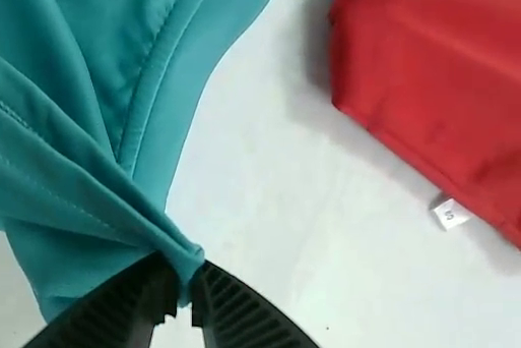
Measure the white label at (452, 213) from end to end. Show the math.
Real size ~ 1.3 cm
Edge pixels: (445, 200), (459, 224)
Size in the image = sqrt((459 - 445)**2 + (224 - 200)**2) = 28 px
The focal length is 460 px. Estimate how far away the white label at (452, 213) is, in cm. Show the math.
Distance from the camera = focal length * real size / size in the image = 460 * 1.3 / 28 = 21.4 cm
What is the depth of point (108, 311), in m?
0.107
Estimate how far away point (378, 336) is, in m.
0.211
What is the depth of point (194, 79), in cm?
17.5
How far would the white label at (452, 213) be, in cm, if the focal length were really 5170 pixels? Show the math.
Distance from the camera = focal length * real size / size in the image = 5170 * 1.3 / 28 = 240.0 cm
